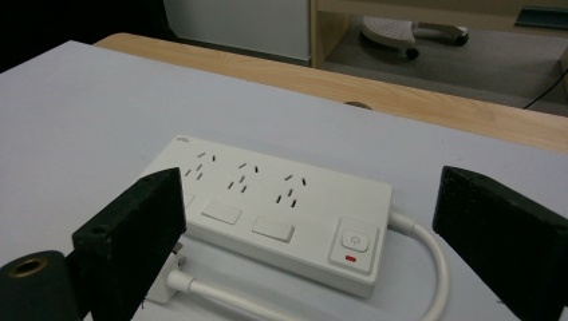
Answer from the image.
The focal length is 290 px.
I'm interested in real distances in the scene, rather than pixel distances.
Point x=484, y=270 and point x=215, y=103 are 0.342 metres apart.
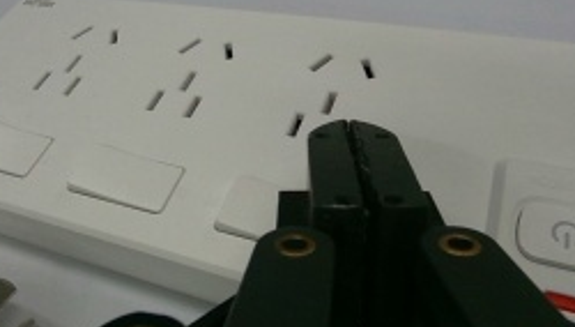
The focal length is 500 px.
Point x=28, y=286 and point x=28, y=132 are 0.044 metres apart.
